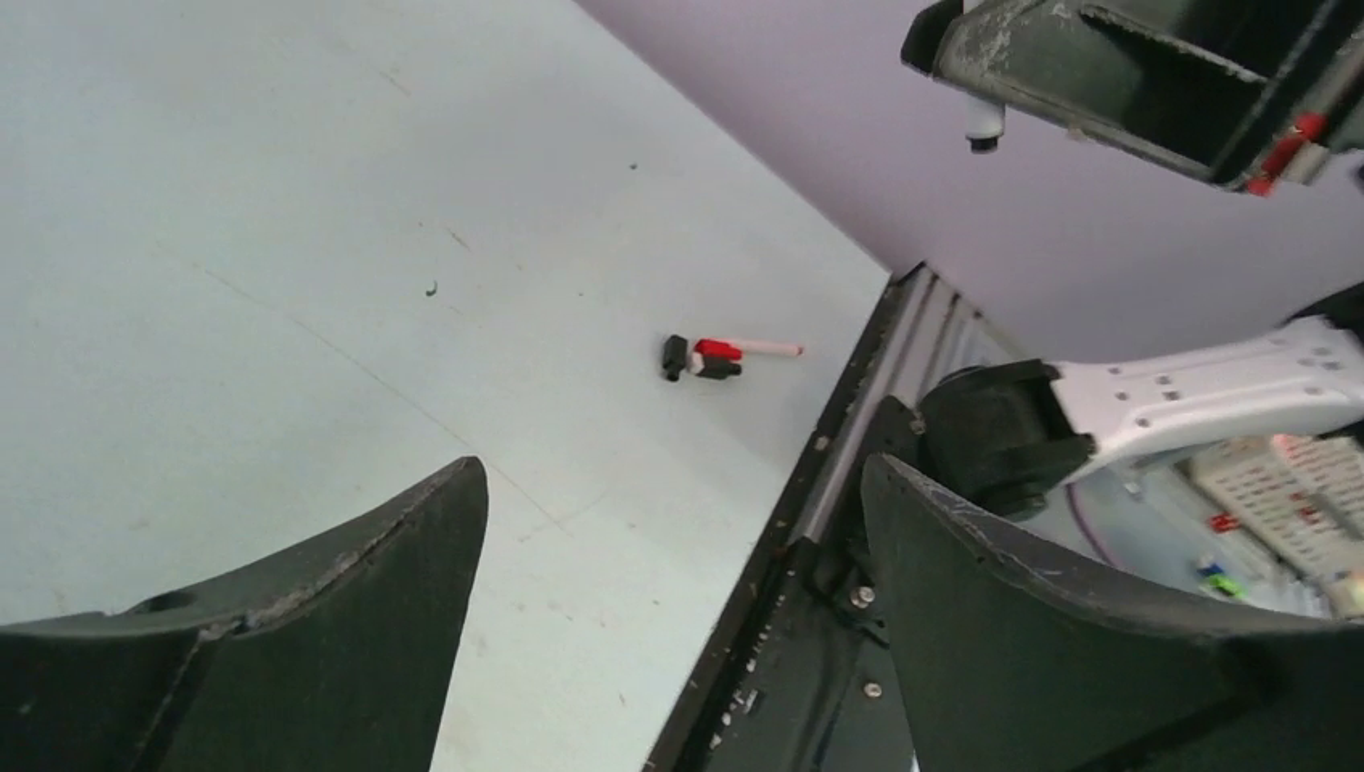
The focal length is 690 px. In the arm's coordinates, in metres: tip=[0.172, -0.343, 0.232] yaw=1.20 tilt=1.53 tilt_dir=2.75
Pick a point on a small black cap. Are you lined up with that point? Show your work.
Small black cap: pixel (674, 346)
Spot straight below the gripper: (441, 689)
Offset right in the picture ≈ 0.106 m
Offset up in the picture ≈ 0.227 m
Picture right, in the arm's axes = (cos(yaw), sin(yaw)) = (cos(1.20), sin(1.20)) = (0.362, 0.932)
Picture up, in the arm's axes = (-sin(yaw), cos(yaw)) = (-0.932, 0.362)
Move = offset right × picture right + offset up × picture up = 0.106 × (0.362, 0.932) + 0.227 × (-0.932, 0.362) = (-0.173, 0.181) m
Target = tip + move = (0.172, -0.343) + (-0.173, 0.181) = (-0.001, -0.162) m
Distance to move = √((-0.173)² + 0.181²) = 0.250 m
Lined up (within 0.02 m)? 0.250 ≥ 0.02, so no
